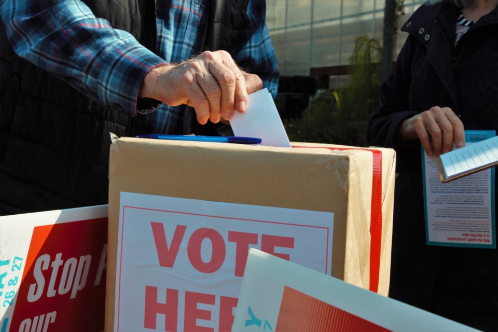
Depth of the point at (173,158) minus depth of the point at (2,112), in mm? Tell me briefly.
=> Looks like -352 mm.
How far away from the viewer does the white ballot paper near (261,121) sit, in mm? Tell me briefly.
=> 903 mm or so.
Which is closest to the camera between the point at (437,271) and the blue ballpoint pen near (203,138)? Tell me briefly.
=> That would be the blue ballpoint pen near (203,138).
